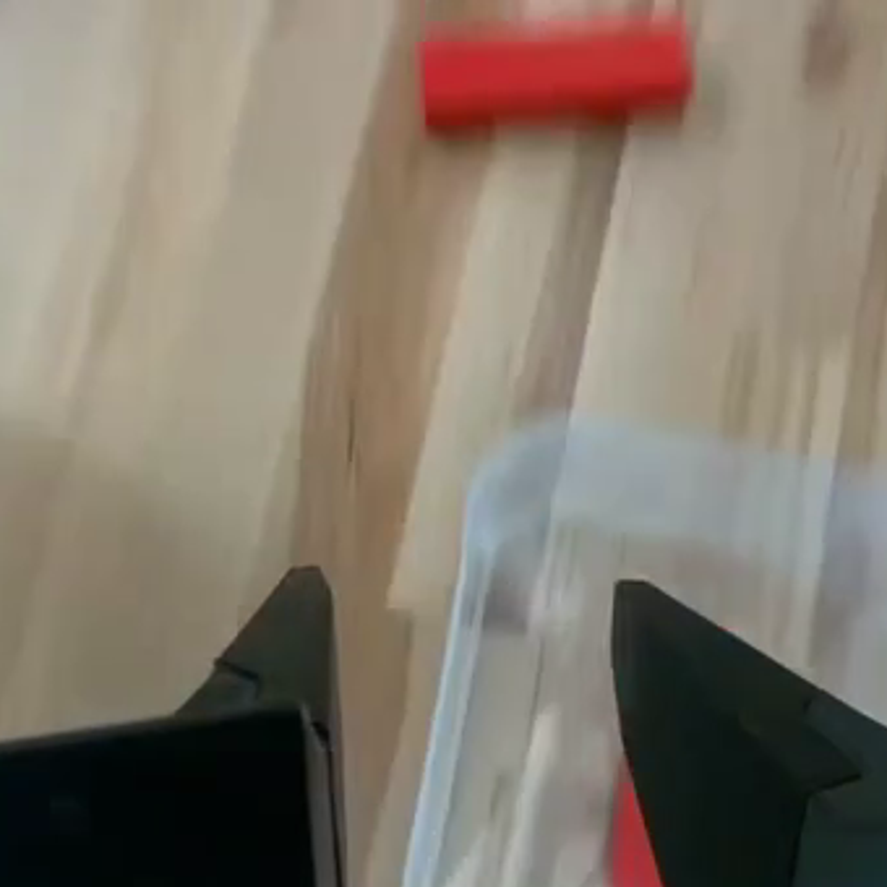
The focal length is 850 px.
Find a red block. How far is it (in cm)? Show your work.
Position in the image: (556, 69)
Edge pixels: (421, 81), (689, 64)
Apparent size = √((689 − 421)² + (81 − 64)²) = 269 px
True size ≈ 8.9 cm
Depth = focal length × true size / apparent size = 850 × 8.9 / 269 = 28.1 cm
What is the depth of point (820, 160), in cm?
29.1
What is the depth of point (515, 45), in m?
0.278
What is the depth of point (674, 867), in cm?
8.3
